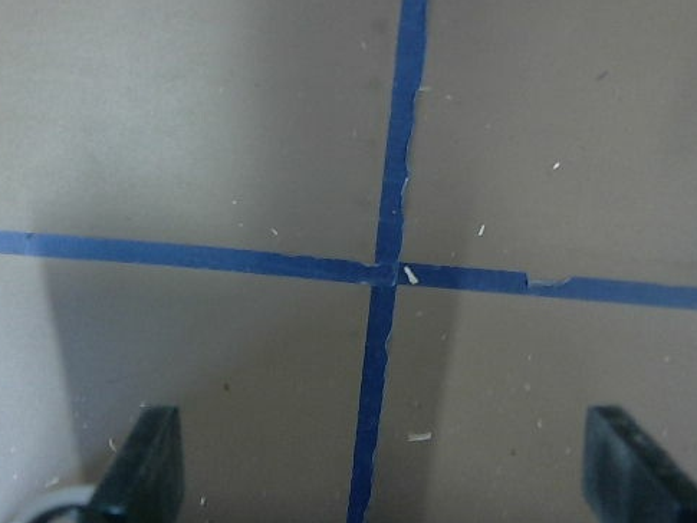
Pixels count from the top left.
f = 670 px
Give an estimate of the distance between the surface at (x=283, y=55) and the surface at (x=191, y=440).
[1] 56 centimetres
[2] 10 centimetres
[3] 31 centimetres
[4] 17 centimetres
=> 4
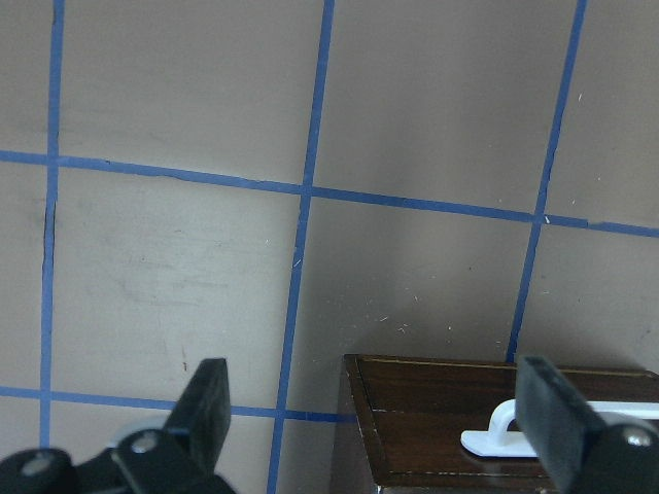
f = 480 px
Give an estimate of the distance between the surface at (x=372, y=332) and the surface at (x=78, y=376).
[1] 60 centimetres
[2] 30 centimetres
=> 2
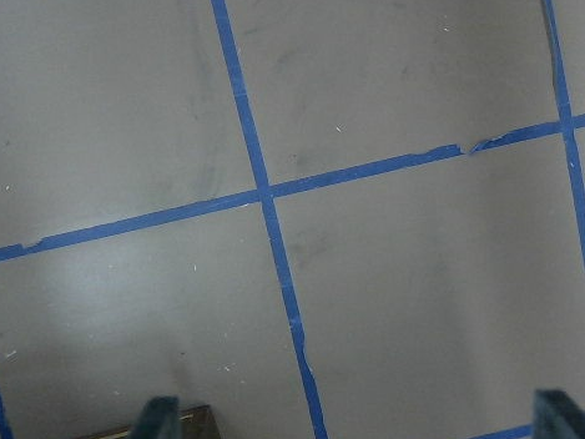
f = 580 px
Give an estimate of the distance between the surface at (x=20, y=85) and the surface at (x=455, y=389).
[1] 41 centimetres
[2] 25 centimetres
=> 1
